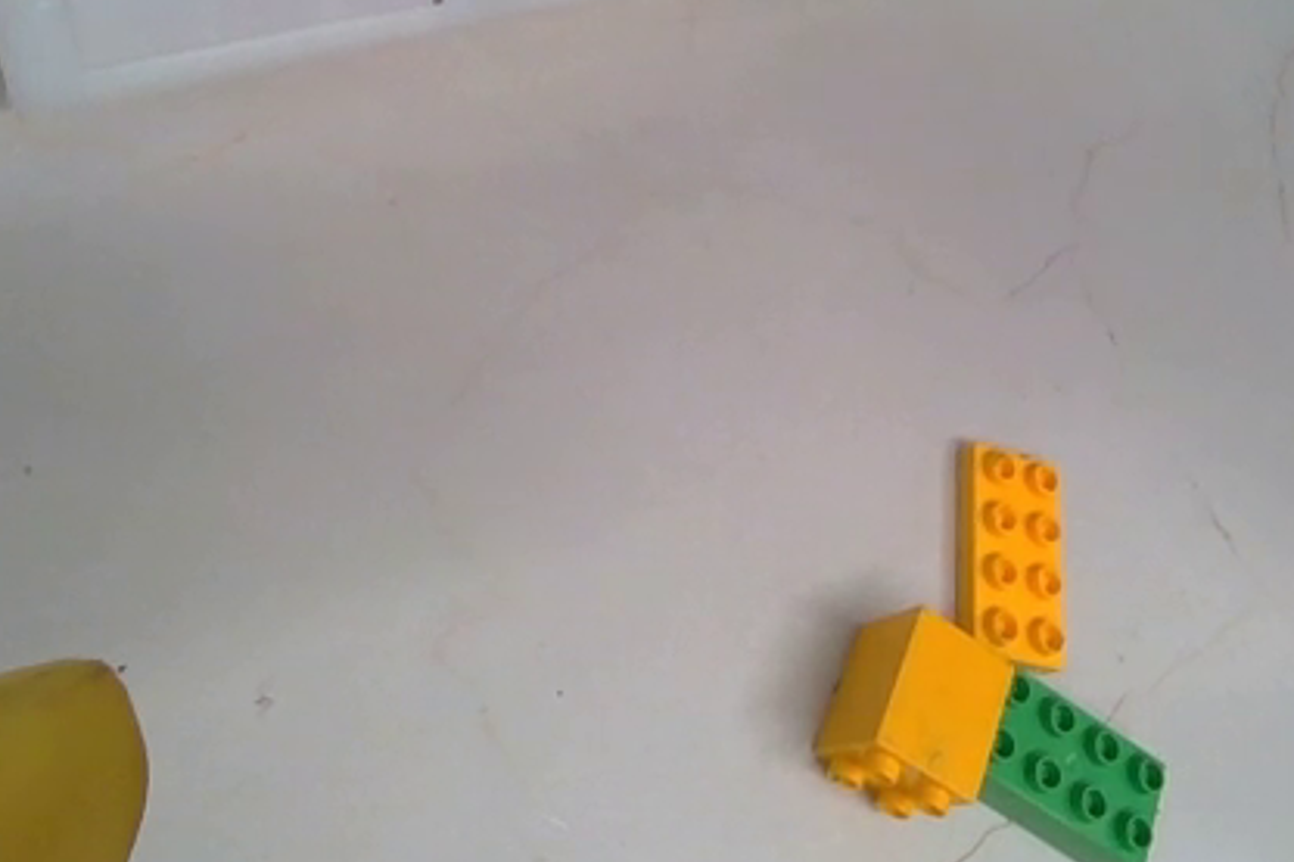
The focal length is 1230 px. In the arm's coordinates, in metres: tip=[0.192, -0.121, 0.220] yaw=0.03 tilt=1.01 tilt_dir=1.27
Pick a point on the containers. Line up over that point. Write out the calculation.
Containers: pixel (247, 14)
Spot straight below the gripper: (306, 845)
Error right in the picture ≈ -0.046 m
Error up in the picture ≈ 0.178 m
Picture right, in the arm's axes = (cos(yaw), sin(yaw)) = (cos(0.03), sin(0.03)) = (1.000, 0.030)
Picture up, in the arm's axes = (-sin(yaw), cos(yaw)) = (-0.030, 1.000)
Move = error right × picture right + error up × picture up = -0.046 × (1.000, 0.030) + 0.178 × (-0.030, 1.000) = (-0.051, 0.177) m
Target = tip + move = (0.192, -0.121) + (-0.051, 0.177) = (0.141, 0.056) m
Distance to move = √((-0.051)² + 0.177²) = 0.184 m
Already lined up (within 0.02 m)? 0.184 ≥ 0.02, so no
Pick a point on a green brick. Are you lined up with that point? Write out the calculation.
Green brick: pixel (1074, 776)
Spot straight below the gripper: (306, 845)
Error right in the picture ≈ 0.196 m
Error up in the picture ≈ 0.018 m
Picture right, in the arm's axes = (cos(yaw), sin(yaw)) = (cos(0.03), sin(0.03)) = (1.000, 0.030)
Picture up, in the arm's axes = (-sin(yaw), cos(yaw)) = (-0.030, 1.000)
Move = error right × picture right + error up × picture up = 0.196 × (1.000, 0.030) + 0.018 × (-0.030, 1.000) = (0.195, 0.024) m
Target = tip + move = (0.192, -0.121) + (0.195, 0.024) = (0.387, -0.097) m
Distance to move = √(0.195² + 0.024²) = 0.196 m
Lined up (within 0.02 m)? 0.196 ≥ 0.02, so no
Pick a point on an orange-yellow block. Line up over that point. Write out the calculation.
Orange-yellow block: pixel (912, 704)
Spot straight below the gripper: (306, 845)
Error right in the picture ≈ 0.137 m
Error up in the picture ≈ 0.032 m
Picture right, in the arm's axes = (cos(yaw), sin(yaw)) = (cos(0.03), sin(0.03)) = (1.000, 0.030)
Picture up, in the arm's axes = (-sin(yaw), cos(yaw)) = (-0.030, 1.000)
Move = error right × picture right + error up × picture up = 0.137 × (1.000, 0.030) + 0.032 × (-0.030, 1.000) = (0.136, 0.036) m
Target = tip + move = (0.192, -0.121) + (0.136, 0.036) = (0.328, -0.085) m
Distance to move = √(0.136² + 0.036²) = 0.141 m
Already lined up (within 0.02 m)? 0.141 ≥ 0.02, so no
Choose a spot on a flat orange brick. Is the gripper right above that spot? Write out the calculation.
Flat orange brick: pixel (1015, 552)
Spot straight below the gripper: (306, 845)
Error right in the picture ≈ 0.190 m
Error up in the picture ≈ 0.080 m
Picture right, in the arm's axes = (cos(yaw), sin(yaw)) = (cos(0.03), sin(0.03)) = (1.000, 0.030)
Picture up, in the arm's axes = (-sin(yaw), cos(yaw)) = (-0.030, 1.000)
Move = error right × picture right + error up × picture up = 0.190 × (1.000, 0.030) + 0.080 × (-0.030, 1.000) = (0.188, 0.086) m
Target = tip + move = (0.192, -0.121) + (0.188, 0.086) = (0.380, -0.035) m
Distance to move = √(0.188² + 0.086²) = 0.207 m
Lined up (within 0.02 m)? 0.207 ≥ 0.02, so no
